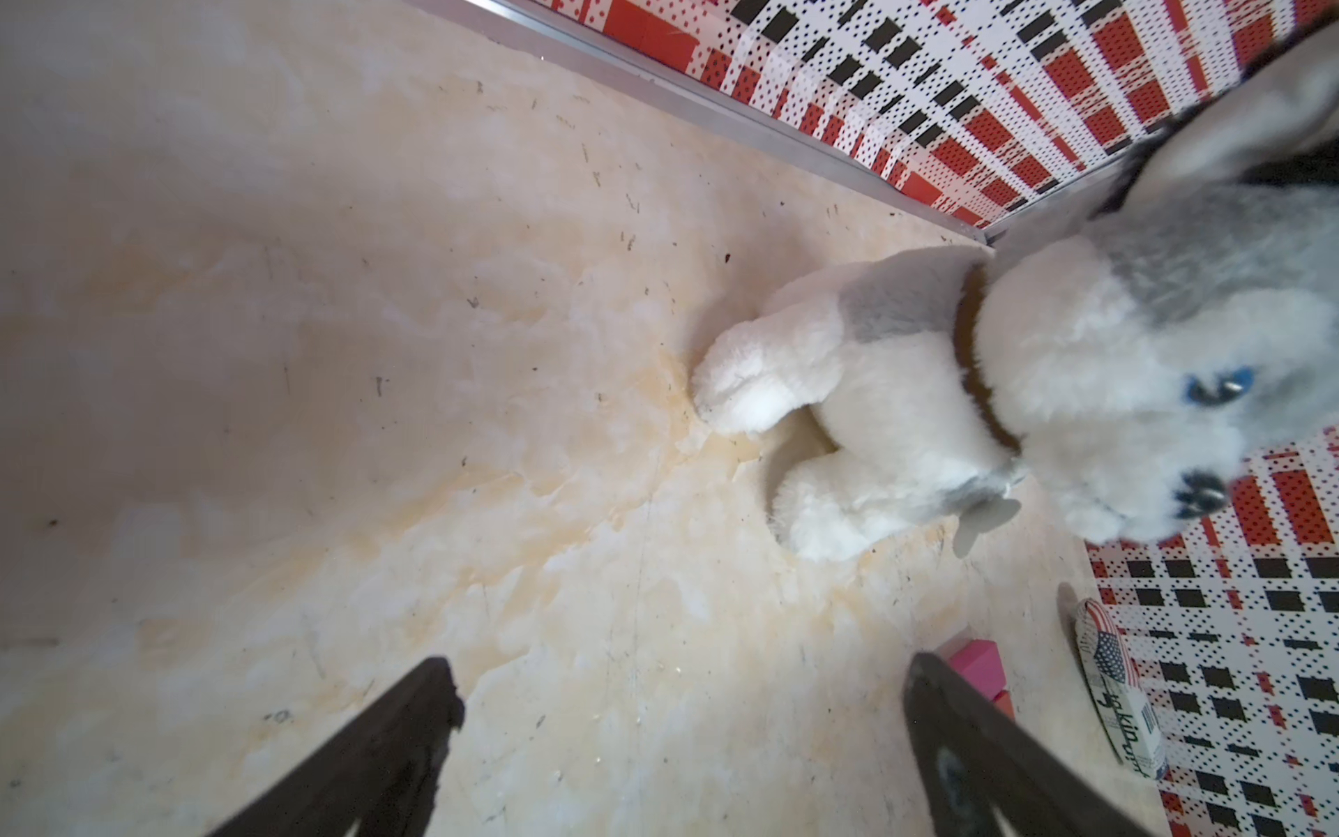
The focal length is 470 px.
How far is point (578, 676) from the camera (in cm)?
18.1
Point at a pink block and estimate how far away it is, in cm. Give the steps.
Location: (978, 664)
Opposite edges: (964, 647), (1006, 685)
Apparent size = √((1006 − 964)² + (685 − 647)²) = 57 px
Real size ≈ 4.1 cm
Depth = focal length × real size ÷ apparent size = 470 × 4.1 ÷ 57 = 33.8 cm
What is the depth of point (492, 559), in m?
0.173
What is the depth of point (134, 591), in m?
0.122
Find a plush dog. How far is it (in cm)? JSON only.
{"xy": [1104, 358], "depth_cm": 13.7}
